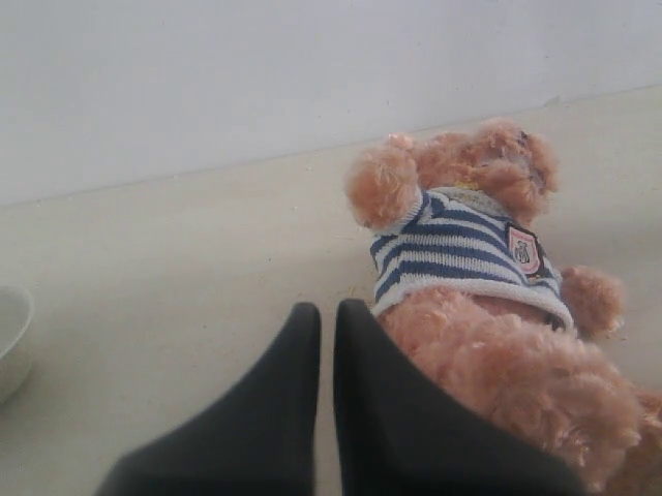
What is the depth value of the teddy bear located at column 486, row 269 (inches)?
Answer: 12.2 in
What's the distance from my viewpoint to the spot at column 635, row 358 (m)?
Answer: 0.333 m
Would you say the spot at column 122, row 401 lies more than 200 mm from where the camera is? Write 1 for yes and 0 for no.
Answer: 1
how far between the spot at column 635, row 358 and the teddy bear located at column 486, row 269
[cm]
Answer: 12.0 cm
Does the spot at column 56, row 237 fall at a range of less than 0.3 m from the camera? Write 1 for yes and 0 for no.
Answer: 0
